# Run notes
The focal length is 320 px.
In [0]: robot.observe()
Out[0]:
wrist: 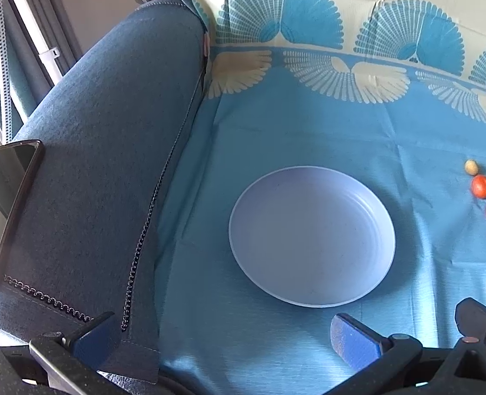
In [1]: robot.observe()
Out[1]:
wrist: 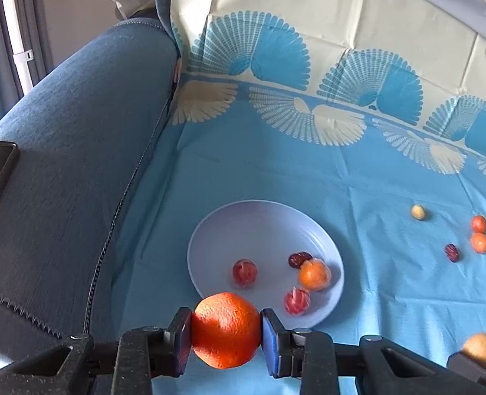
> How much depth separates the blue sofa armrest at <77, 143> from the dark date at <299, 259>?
3.0 inches
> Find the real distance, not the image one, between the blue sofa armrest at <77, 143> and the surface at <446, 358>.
21.0 inches
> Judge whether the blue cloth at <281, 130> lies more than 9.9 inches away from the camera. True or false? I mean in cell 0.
True
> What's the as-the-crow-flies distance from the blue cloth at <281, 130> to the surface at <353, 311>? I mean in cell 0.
11.9 inches
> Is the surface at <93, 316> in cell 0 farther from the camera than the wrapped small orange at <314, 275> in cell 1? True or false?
False
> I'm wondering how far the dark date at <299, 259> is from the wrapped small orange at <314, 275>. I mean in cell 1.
1.3 inches
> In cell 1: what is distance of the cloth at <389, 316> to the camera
14.5 inches
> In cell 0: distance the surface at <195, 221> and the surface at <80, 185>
6.1 inches
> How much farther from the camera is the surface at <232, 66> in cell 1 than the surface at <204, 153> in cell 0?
6.7 inches
